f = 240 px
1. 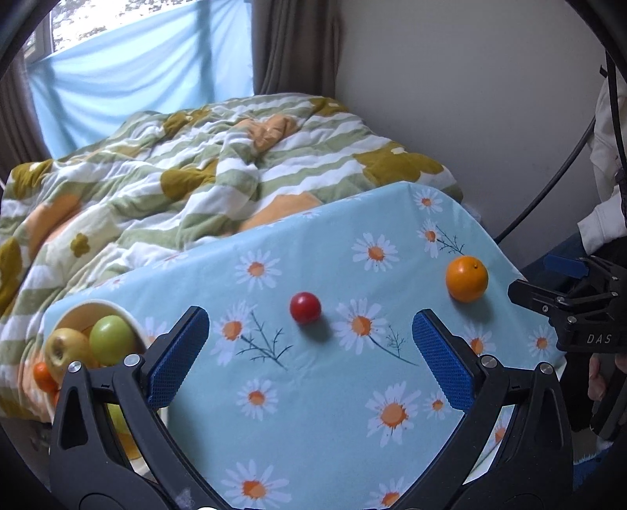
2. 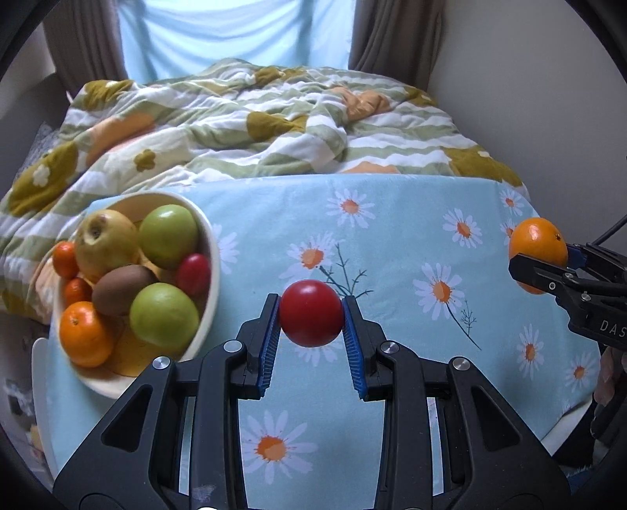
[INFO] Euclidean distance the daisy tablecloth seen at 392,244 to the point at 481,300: 0.122 meters
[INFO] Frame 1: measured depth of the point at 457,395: 0.062 meters
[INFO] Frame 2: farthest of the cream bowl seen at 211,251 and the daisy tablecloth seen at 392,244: the daisy tablecloth
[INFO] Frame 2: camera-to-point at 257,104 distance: 0.730 meters
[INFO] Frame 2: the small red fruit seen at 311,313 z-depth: 0.103 meters
